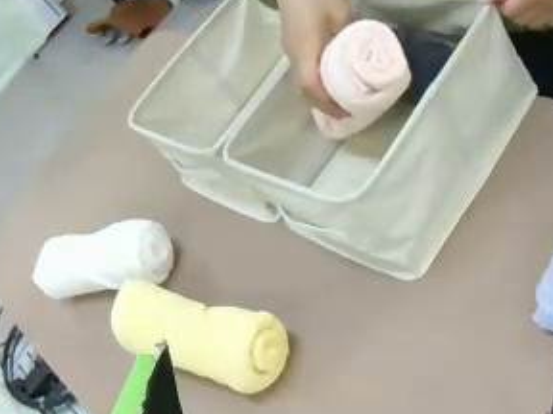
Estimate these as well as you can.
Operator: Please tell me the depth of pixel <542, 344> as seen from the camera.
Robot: Close to 0.584 meters.
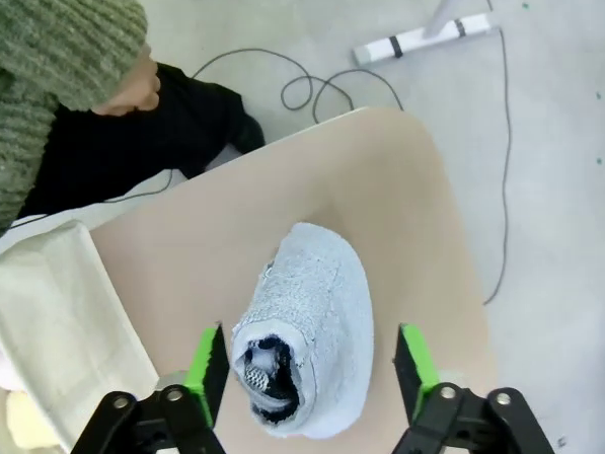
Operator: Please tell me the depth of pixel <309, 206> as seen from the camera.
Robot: Close to 0.285 meters.
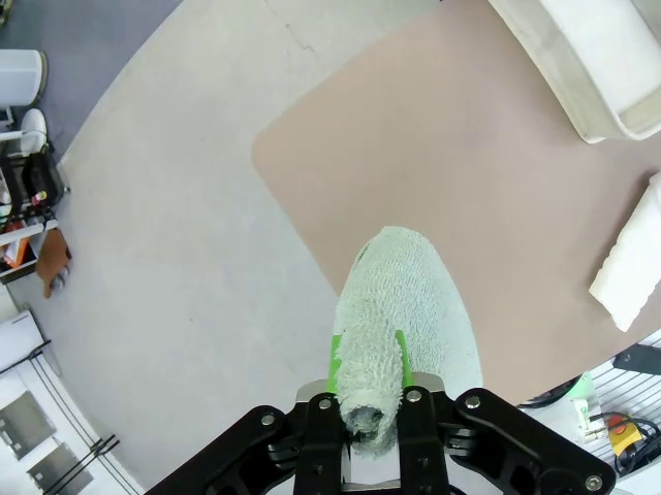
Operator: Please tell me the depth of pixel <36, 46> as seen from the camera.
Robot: Close to 1.499 meters.
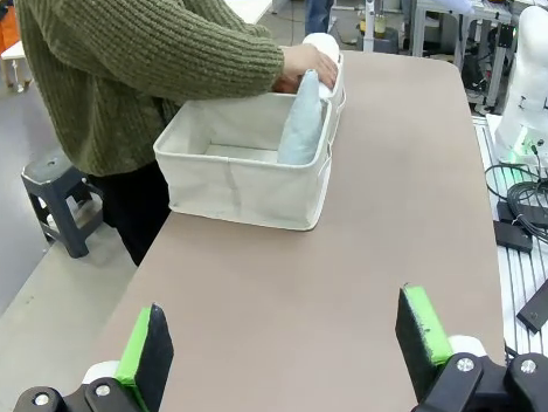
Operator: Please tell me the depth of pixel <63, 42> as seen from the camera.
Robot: Close to 0.515 meters.
